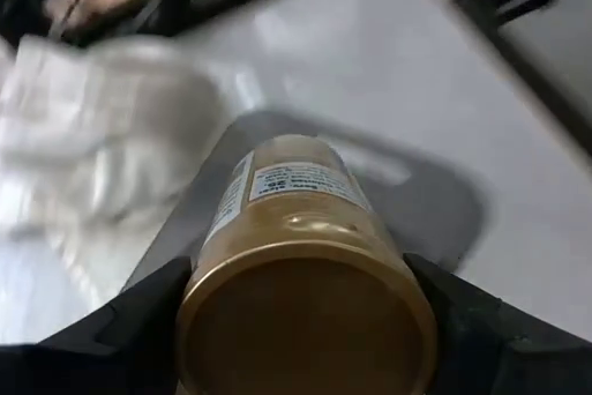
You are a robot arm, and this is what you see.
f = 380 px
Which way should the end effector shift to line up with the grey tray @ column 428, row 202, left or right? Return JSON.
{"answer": "right"}
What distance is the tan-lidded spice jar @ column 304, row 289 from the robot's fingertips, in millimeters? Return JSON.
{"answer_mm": 36}
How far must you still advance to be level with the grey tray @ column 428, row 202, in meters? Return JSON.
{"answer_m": 0.142}
